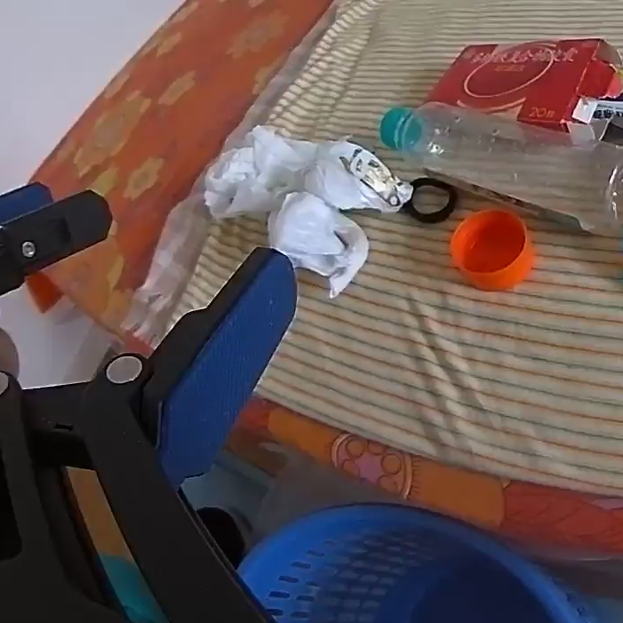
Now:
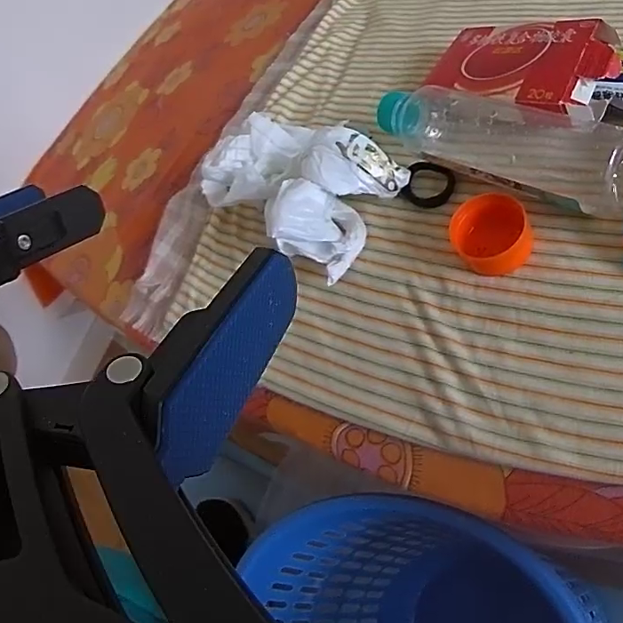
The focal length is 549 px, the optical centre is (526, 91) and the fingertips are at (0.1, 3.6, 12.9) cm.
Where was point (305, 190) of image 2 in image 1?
[308, 204]
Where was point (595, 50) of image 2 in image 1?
[596, 69]
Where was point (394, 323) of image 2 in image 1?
[394, 336]
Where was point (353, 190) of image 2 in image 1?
[355, 205]
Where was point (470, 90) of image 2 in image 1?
[473, 107]
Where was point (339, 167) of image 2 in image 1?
[342, 181]
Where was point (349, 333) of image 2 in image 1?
[350, 346]
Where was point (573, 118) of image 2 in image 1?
[574, 137]
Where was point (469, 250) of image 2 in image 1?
[470, 265]
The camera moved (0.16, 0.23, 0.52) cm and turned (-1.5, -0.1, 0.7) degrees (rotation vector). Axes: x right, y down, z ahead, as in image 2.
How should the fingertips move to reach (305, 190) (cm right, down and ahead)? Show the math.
In image 1: (308, 204)
Lens distortion: too large to triangulate
Depth by eye ~ 31.5 cm
Right of the camera ~ -13.6 cm
Down from the camera ~ 6.1 cm
From the fingertips = (right, down, depth) - fingertips = (-13.6, 6.1, 31.5) - (0.1, 3.6, 12.9) = (-13.7, 2.5, 18.6) cm
Between the fingers? no
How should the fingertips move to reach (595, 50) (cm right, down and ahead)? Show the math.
In image 1: (596, 69)
Lens distortion: small
Corrected for the turn = (596, 69) rotated by (1.5, 0.1, -0.7) degrees = (597, 54)
Parallax in y = 54 - 50 = 4 px, too small to triangulate
Depth by eye ~ 35.6 cm
Right of the camera = (x - centre x) * depth / focal length = (595 - 526) * 35.6 / 549 = 4.5 cm
Down from the camera = (y - centre y) * depth / focal length = (50 - 91) * 35.6 / 549 = -2.7 cm
From the fingertips = (right, down, depth) - fingertips = (4.5, -2.7, 35.6) - (0.1, 3.6, 12.9) = (4.4, -6.3, 22.7) cm
Between the fingers? no
